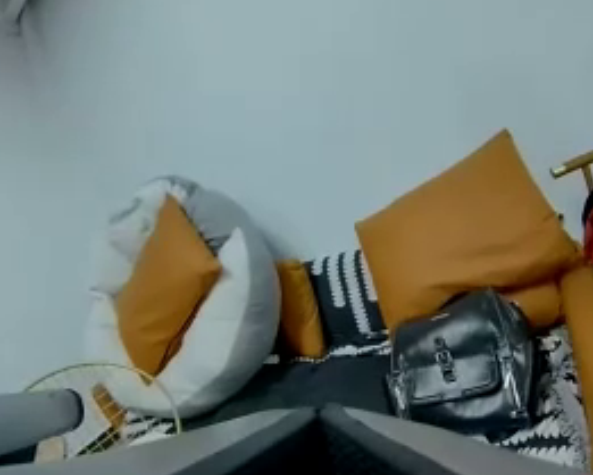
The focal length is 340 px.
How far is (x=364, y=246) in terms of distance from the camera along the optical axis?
3.312 ft

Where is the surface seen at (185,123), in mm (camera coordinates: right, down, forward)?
(-453, -457, 1325)

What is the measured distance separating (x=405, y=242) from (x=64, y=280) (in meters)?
1.749

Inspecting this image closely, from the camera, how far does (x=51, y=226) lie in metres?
1.688

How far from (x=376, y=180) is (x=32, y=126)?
6.526 ft

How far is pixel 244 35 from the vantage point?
1.091 m

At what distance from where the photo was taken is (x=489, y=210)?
2.446 ft

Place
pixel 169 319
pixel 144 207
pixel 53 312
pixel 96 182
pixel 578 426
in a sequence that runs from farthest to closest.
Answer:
pixel 96 182 > pixel 53 312 > pixel 144 207 > pixel 169 319 > pixel 578 426

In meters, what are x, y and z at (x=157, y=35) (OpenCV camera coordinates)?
(-0.589, -0.842, 1.273)

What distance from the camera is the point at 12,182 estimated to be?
1551mm

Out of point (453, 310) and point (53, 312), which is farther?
point (53, 312)

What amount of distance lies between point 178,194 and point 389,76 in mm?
765

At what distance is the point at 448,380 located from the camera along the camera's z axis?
575 millimetres

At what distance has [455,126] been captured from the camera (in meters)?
0.854

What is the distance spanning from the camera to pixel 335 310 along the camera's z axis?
3.810 ft

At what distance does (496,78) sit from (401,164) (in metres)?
0.356

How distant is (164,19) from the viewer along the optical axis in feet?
4.049

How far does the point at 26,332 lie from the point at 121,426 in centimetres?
74.5

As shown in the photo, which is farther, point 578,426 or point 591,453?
point 578,426

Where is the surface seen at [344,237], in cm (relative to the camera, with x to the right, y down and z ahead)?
(15.9, 0.0, 113.8)

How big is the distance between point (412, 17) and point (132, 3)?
1.235 metres

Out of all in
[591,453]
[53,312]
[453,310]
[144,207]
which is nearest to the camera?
[591,453]

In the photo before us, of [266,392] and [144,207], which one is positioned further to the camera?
[144,207]
